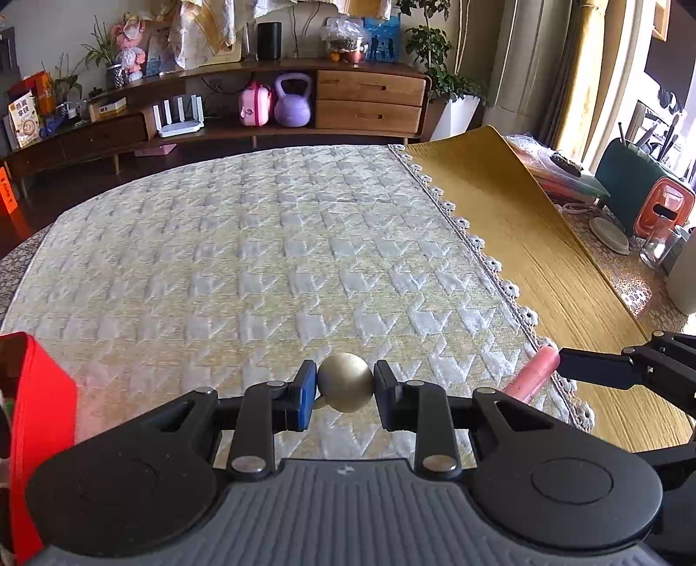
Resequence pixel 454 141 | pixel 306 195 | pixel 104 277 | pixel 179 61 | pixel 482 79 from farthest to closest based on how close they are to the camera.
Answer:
pixel 482 79
pixel 179 61
pixel 454 141
pixel 306 195
pixel 104 277

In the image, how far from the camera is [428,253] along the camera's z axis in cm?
30.6

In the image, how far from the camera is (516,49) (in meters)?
1.077

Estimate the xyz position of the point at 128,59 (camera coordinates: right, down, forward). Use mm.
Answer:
(-1116, -1195, 1080)

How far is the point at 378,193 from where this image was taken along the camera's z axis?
0.375 metres

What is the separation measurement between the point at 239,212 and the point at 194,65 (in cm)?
150.1

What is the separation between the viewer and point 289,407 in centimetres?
9.0

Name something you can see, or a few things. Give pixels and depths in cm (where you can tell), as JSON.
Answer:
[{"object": "purple kettlebell", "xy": [292, 106], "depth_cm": 128.9}, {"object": "patterned cloth", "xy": [261, 270], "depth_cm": 27.4}, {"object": "red box", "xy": [41, 417]}, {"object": "mustard mat", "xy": [535, 244], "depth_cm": 34.1}, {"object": "wooden sideboard", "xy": [369, 100], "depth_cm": 129.4}, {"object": "small gold ball", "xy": [345, 382], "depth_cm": 12.4}]

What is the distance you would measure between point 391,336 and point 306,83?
56.19 inches

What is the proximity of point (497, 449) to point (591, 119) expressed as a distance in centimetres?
172.4

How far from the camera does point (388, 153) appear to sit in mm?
465

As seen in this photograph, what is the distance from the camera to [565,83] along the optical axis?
99.8cm

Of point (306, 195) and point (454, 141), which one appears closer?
point (306, 195)

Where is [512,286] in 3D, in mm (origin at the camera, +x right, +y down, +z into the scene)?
(160, -4, 283)

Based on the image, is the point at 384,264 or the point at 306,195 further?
the point at 306,195

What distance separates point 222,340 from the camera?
22.3 centimetres

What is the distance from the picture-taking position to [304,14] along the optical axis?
1205 millimetres

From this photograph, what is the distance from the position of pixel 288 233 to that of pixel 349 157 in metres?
0.199
